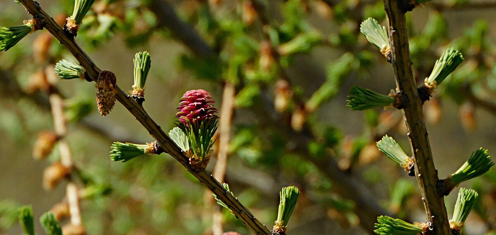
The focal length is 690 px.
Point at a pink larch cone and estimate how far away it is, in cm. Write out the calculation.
Pixel: (196, 106)
Edges: (175, 114), (213, 101)
Span in the image = √((213 - 175)² + (114 - 101)²) = 40 px
True span ≈ 1.1 cm
Depth = focal length × true span / span in the image = 690 × 1.1 / 40 = 19.0 cm
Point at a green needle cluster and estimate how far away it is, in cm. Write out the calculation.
Pixel: (367, 99)
Edges: (347, 97), (394, 101)
Span in the image = √((394 - 347)² + (101 - 97)²) = 47 px
True span ≈ 1.2 cm
Depth = focal length × true span / span in the image = 690 × 1.2 / 47 = 17.6 cm
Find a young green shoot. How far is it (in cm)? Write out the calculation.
Pixel: (140, 75)
Edges: (137, 101), (143, 52)
Span in the image = √((143 - 137)² + (101 - 52)²) = 49 px
True span ≈ 1.4 cm
Depth = focal length × true span / span in the image = 690 × 1.4 / 49 = 19.7 cm
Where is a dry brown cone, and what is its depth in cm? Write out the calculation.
Pixel: (106, 92)
Edges: (104, 115), (106, 70)
Span in the image = √((106 - 104)² + (115 - 70)²) = 45 px
True span ≈ 1.2 cm
Depth = focal length × true span / span in the image = 690 × 1.2 / 45 = 18.4 cm
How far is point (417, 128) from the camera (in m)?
0.18
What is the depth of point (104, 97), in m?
0.18
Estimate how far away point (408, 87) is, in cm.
18.4
